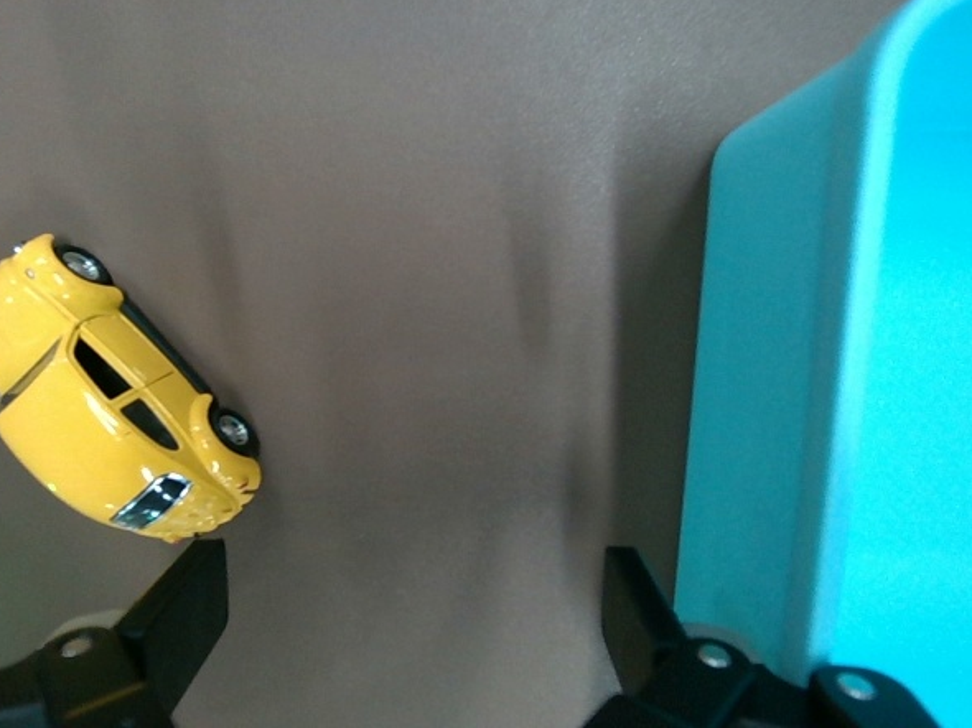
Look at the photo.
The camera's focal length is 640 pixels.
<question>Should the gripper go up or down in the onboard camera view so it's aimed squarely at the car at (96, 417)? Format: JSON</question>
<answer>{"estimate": "up"}</answer>
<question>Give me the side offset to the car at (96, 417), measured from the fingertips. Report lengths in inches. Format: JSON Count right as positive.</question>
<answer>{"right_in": -3.5}</answer>
